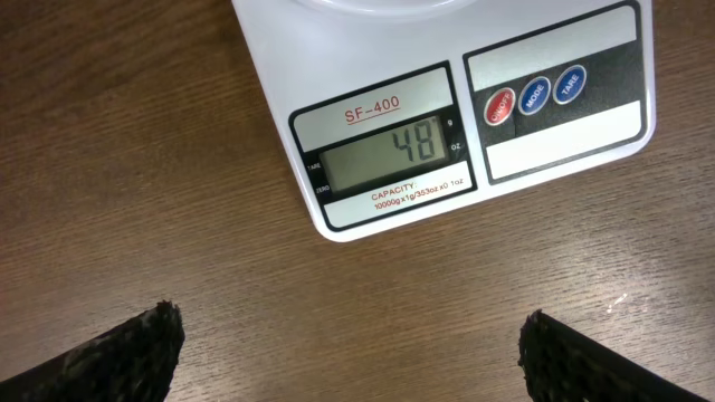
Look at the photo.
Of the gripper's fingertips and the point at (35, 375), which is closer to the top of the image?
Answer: The gripper's fingertips are nearer the top of the image than the point at (35, 375).
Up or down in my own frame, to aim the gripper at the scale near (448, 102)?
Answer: In the end effector's frame, the vertical direction toward the scale near (448, 102) is up.
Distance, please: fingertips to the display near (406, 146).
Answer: The fingertips are 8.4 centimetres from the display near (406, 146).
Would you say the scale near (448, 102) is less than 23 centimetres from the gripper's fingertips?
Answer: Yep.
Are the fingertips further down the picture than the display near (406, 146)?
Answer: Yep.
